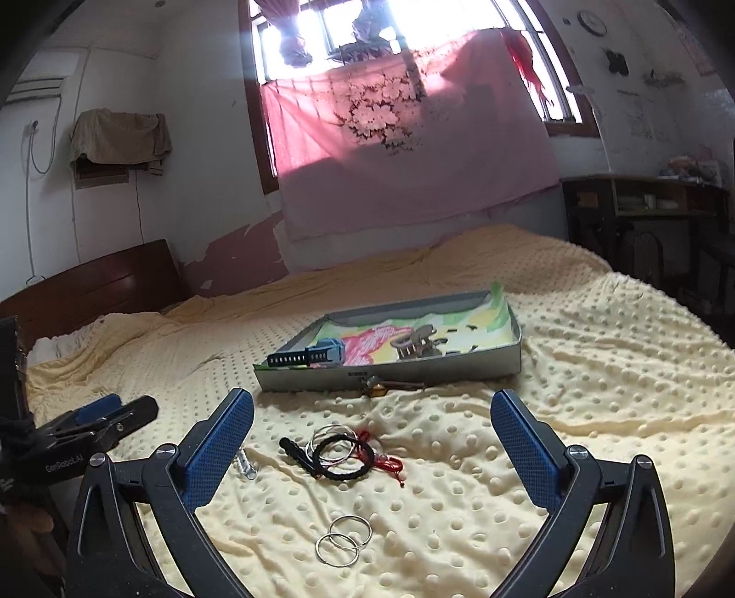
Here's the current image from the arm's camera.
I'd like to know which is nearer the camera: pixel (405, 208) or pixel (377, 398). Pixel (377, 398).
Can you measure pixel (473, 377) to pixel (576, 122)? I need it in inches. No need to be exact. Somewhere around 57 inches.
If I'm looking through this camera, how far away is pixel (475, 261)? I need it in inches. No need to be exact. 31 inches or so.
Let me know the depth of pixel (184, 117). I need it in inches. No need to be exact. Around 49 inches.
